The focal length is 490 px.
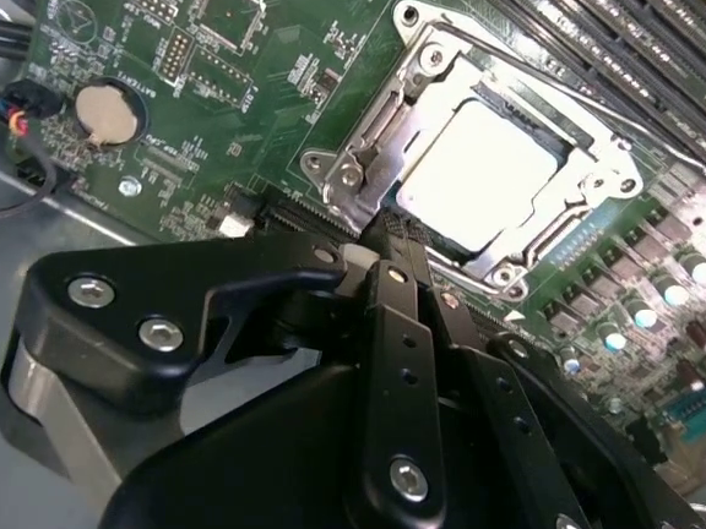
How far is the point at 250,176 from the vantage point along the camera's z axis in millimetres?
175

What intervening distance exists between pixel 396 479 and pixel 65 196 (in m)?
0.173

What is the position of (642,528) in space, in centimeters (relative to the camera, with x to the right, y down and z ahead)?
(4.7, 4.3, 7.7)

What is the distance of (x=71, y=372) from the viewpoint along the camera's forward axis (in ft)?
0.222

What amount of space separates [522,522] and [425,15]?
0.133 m

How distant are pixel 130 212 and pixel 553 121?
0.155m

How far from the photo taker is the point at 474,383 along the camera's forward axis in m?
0.090

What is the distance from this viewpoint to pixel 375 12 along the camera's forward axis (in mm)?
144

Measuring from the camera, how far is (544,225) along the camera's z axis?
17.1cm

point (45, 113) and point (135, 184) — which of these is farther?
point (135, 184)

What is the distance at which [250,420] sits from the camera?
2.69 inches

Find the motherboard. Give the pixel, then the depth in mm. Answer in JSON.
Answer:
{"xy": [215, 49], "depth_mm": 153}

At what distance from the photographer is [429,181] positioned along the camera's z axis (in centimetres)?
16.3

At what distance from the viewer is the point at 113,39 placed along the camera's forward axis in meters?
0.154

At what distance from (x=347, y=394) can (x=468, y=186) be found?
102 mm

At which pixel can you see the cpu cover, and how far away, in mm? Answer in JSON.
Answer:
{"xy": [582, 211], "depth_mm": 169}

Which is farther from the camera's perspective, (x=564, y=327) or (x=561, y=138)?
(x=564, y=327)

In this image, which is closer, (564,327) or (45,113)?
(45,113)

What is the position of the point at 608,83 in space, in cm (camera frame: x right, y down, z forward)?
(7.9, -5.6, 14.8)
